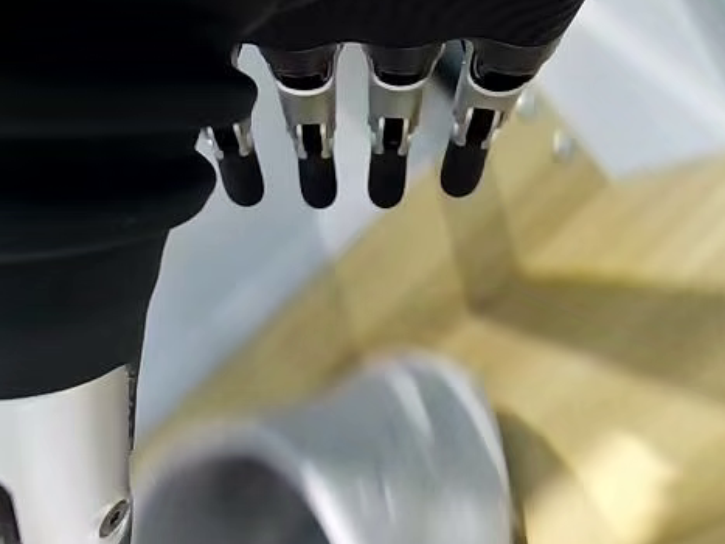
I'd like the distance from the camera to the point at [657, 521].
0.133 metres.
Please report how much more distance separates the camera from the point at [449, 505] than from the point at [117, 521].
0.052 metres.
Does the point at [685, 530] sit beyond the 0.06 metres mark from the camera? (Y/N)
Y.
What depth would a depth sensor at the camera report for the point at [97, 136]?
0.052 metres.
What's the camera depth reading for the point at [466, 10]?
0.077 metres.
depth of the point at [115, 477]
0.076 metres.
